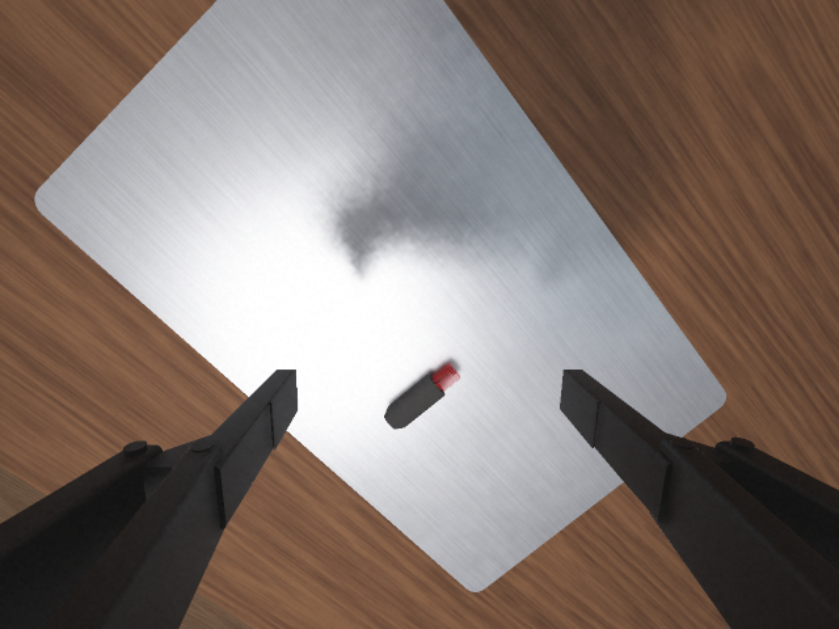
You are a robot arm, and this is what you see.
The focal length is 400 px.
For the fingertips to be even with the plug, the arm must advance 9.5 cm.
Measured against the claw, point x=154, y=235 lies left.
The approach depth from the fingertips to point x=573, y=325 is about 11.3 cm.
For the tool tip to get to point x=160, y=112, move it 14.3 cm to the left, 12.2 cm up and 10.0 cm forward.
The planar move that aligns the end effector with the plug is 0.1 cm to the left and 4.7 cm down.
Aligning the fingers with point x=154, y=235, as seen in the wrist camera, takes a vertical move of 5.5 cm up.
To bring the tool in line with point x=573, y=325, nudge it right.
